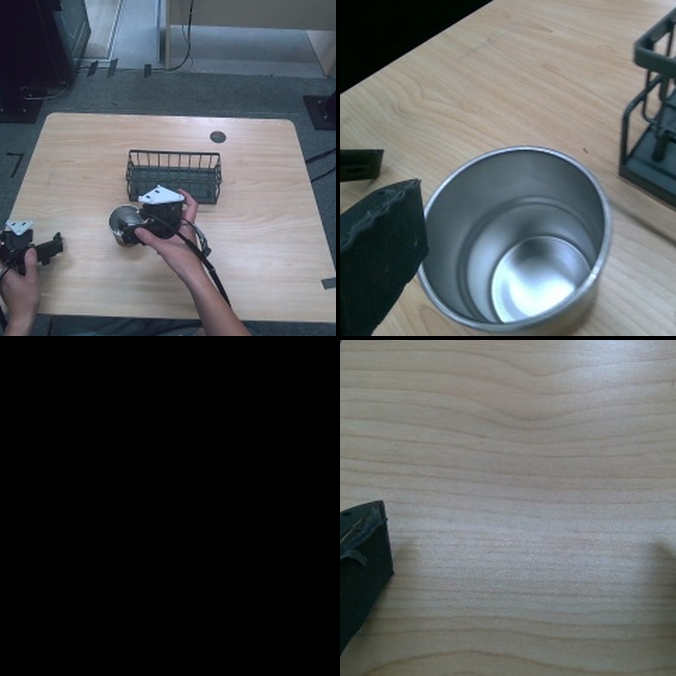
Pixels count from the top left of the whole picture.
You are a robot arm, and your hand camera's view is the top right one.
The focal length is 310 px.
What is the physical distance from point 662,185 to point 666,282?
0.060 m

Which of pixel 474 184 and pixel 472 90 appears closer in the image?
pixel 474 184

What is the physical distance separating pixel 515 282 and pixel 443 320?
0.049m

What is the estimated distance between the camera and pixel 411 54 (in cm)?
39.2

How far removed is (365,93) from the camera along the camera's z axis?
36.3 centimetres

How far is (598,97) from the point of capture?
273mm

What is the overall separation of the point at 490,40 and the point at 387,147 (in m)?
0.175

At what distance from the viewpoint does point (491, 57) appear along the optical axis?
1.147ft

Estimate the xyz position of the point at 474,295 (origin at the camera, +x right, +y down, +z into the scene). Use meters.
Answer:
(-0.018, 0.069, 0.170)

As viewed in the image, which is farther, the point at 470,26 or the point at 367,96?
the point at 470,26

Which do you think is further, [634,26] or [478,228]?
[634,26]

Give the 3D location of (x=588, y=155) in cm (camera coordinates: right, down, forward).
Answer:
(6.3, -0.9, 23.7)

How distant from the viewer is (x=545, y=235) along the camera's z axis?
0.199 meters

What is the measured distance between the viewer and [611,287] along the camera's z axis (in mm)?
175

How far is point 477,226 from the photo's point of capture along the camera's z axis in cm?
17.1

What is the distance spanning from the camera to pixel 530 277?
18.9 centimetres

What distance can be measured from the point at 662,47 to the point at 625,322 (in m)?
0.266
